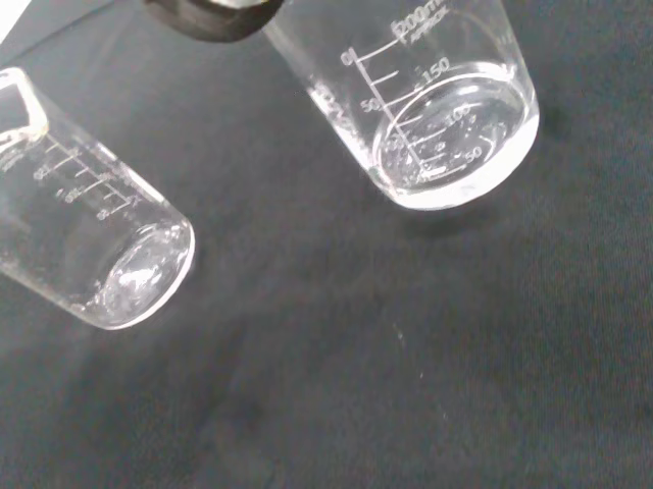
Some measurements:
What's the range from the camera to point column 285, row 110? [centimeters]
30.7
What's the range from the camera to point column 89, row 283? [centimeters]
25.2
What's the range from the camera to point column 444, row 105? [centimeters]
18.4
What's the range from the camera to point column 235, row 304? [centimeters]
24.5
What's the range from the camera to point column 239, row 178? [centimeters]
29.4
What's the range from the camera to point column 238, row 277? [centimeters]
25.3
